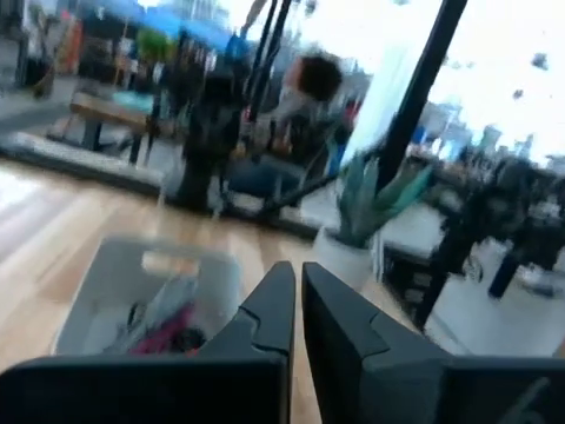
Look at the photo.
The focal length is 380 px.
(1) Estimate how far from the lens the surface at (485, 329) is. [mm]
Solution: 2784
(2) Estimate the camera's range to the surface at (505, 104). [mm]
Solution: 4184
(3) What's the distance from my viewpoint to the surface at (449, 93), in mm?
Solution: 4238
(4) Can you tell how far the surface at (232, 80) is from the camera, in mm?
Solution: 625
(5) Tell me how much more distant the surface at (327, 266) is than the surface at (7, 231). [mm]
Solution: 137
